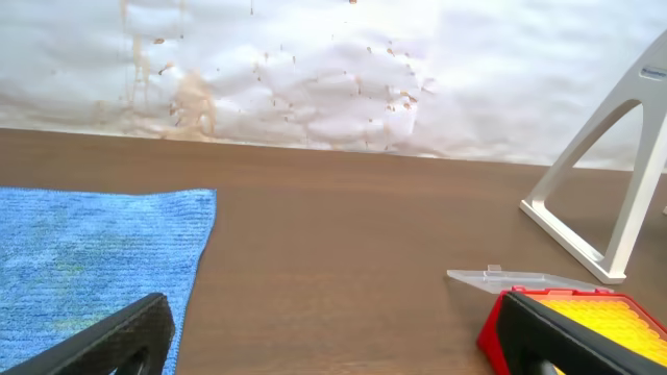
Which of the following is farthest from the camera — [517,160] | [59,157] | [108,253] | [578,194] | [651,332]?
[517,160]

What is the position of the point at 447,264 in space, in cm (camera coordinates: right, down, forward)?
(13.9, 8.6, 38.5)

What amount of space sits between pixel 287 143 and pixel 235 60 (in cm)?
16.0

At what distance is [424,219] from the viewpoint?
0.462 meters

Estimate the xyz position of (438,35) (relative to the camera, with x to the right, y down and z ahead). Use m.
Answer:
(0.186, -0.254, 0.558)

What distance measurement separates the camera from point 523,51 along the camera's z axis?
1.939 feet

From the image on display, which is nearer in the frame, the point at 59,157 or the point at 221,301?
the point at 221,301

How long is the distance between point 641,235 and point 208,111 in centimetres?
69.9

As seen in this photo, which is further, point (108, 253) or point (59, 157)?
point (59, 157)

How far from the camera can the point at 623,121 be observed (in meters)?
0.689

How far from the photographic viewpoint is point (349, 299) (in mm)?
320

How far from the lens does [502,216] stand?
0.496 m

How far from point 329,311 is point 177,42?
456 millimetres

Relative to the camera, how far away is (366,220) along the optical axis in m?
0.441

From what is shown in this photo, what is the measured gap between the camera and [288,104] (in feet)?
1.896

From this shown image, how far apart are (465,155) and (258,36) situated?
0.442m

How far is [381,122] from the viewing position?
2.014 ft

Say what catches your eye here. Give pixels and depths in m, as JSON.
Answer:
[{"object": "cloth", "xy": [83, 260], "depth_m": 0.312}]
